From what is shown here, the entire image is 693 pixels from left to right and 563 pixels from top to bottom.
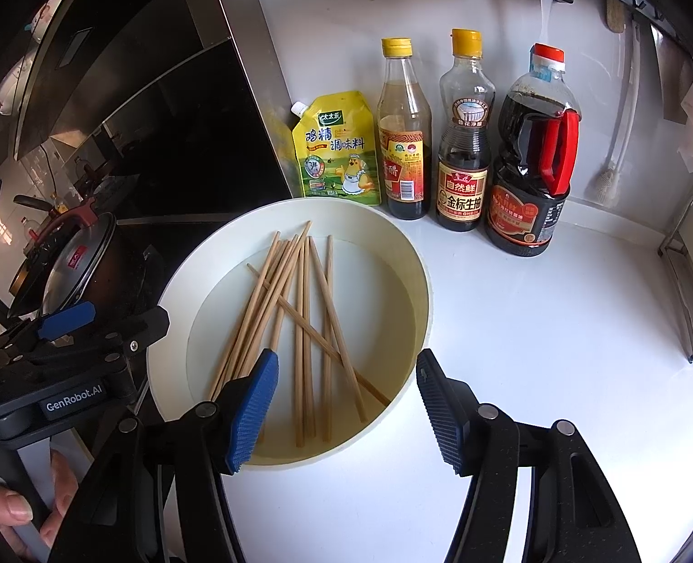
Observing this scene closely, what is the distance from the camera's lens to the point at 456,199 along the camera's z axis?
31.3cm

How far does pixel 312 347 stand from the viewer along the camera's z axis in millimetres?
265

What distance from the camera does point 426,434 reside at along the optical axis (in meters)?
0.218

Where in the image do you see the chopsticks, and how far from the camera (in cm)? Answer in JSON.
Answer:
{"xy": [302, 327], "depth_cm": 27.4}

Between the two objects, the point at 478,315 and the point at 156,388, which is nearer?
the point at 156,388

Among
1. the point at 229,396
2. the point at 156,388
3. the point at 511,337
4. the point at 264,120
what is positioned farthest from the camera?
the point at 264,120

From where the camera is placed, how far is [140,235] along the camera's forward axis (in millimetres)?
542

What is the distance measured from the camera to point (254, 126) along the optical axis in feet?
1.021

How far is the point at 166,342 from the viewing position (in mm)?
260

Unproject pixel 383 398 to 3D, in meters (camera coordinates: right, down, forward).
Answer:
(0.031, 0.098, 0.218)

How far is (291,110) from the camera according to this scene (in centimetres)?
34.9

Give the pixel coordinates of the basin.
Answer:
[170, 309]

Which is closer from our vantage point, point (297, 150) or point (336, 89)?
point (336, 89)

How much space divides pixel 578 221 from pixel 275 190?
18.84 inches

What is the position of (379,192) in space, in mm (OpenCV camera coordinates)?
(49, -133, 400)

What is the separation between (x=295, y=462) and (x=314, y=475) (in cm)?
8.2

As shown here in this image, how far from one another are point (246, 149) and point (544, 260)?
433 mm

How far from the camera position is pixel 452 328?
0.906 feet

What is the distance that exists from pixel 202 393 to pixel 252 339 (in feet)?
0.276
